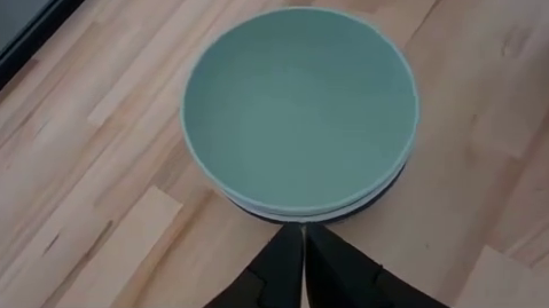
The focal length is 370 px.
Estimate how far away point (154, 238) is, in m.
0.340
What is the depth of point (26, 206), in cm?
37.7
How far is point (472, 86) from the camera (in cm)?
33.8
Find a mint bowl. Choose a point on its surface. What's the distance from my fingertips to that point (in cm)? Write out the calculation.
Where the fingertips would meet: at (306, 242), depth ≈ 11.0 cm
Mint bowl: at (297, 105), depth ≈ 28.4 cm
Forward = object depth - fingertip depth = 28.4 - 11.0 = 17.4 cm
Right of the fingertips ≈ 0.9 cm
Down from the fingertips ≈ -7.4 cm
Distance = √(forward² + right² + down²) = √(17.4² + 0.9² + (-7.4)²) = 18.9 cm
